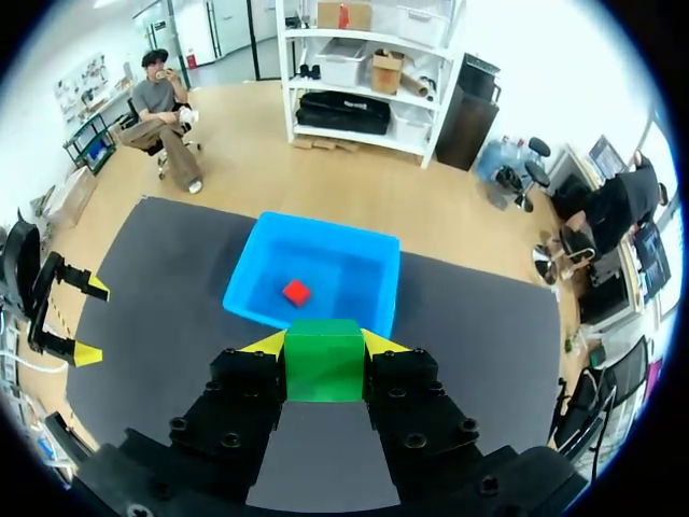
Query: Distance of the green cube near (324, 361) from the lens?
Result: 4 in.
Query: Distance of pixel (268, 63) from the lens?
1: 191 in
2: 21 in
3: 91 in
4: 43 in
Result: 3: 91 in
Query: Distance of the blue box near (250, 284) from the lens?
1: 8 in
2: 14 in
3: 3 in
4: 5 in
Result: 2: 14 in
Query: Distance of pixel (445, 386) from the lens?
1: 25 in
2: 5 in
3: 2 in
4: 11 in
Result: 4: 11 in
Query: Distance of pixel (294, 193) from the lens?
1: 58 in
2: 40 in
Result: 1: 58 in
